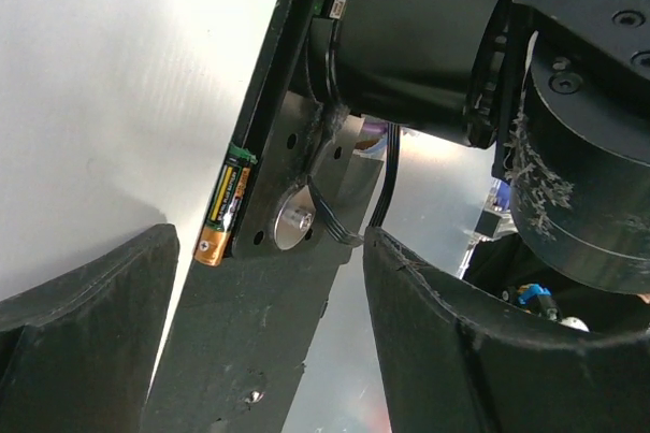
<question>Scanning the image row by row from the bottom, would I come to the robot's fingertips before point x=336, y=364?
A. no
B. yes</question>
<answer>A. no</answer>
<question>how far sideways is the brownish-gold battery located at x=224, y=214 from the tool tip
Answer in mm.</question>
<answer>Left 16mm.</answer>
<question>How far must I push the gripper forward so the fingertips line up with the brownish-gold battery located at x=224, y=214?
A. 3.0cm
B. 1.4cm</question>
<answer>B. 1.4cm</answer>
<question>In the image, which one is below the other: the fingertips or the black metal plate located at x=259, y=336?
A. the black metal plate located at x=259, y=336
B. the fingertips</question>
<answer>A. the black metal plate located at x=259, y=336</answer>
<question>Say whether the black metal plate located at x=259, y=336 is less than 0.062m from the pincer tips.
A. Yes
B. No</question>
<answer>B. No</answer>
